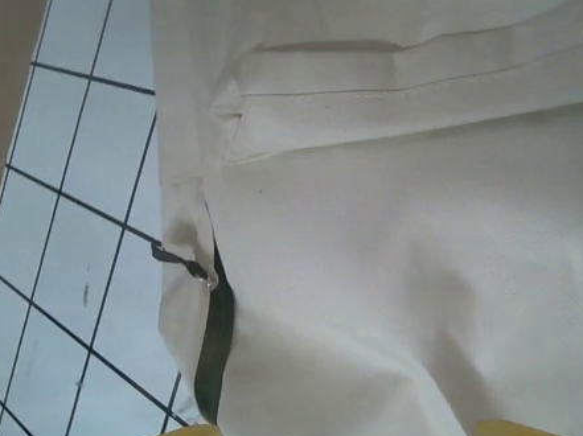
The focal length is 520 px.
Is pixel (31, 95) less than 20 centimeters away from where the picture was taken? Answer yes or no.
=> No.
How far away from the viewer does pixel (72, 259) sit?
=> About 43.9 centimeters.
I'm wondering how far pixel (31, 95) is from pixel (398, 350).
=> About 46.1 centimeters.
